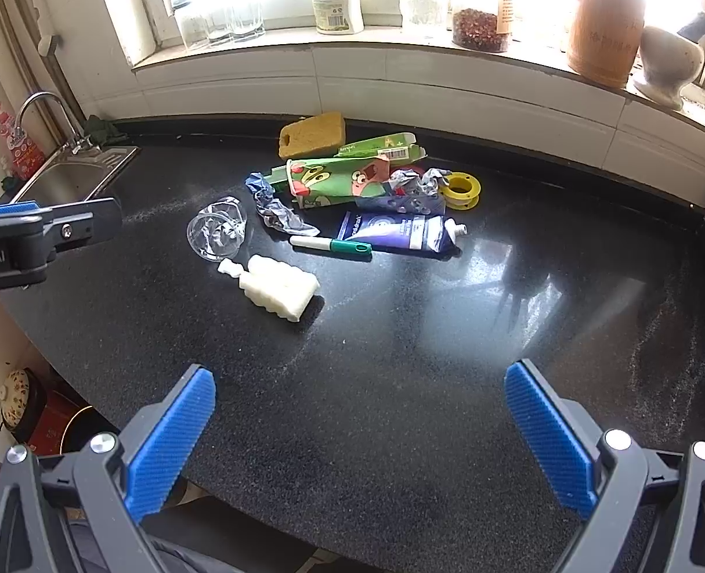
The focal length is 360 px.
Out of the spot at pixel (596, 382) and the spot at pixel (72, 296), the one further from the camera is the spot at pixel (72, 296).
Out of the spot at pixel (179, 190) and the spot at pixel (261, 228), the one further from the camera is the spot at pixel (179, 190).
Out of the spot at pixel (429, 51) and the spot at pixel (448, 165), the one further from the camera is the spot at pixel (448, 165).
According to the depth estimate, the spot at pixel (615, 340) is 12 inches from the camera.
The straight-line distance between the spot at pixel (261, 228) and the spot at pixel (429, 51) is 13 inches.
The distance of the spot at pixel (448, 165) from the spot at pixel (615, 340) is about 13 inches.
